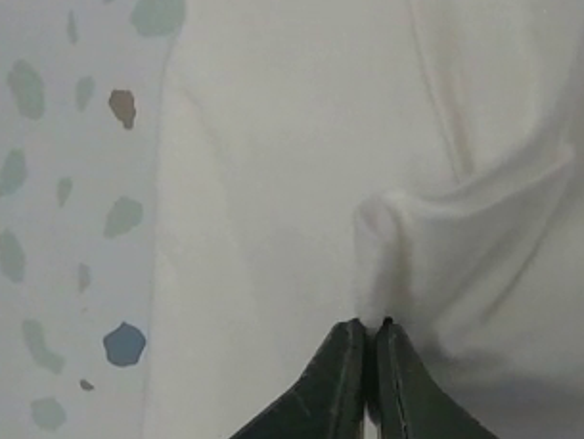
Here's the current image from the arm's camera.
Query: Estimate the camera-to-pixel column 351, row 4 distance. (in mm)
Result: 170 mm or so.
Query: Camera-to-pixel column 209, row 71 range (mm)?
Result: Depth: 190 mm.
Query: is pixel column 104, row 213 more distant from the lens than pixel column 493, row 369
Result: Yes
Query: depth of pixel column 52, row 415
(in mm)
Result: Depth: 234 mm.
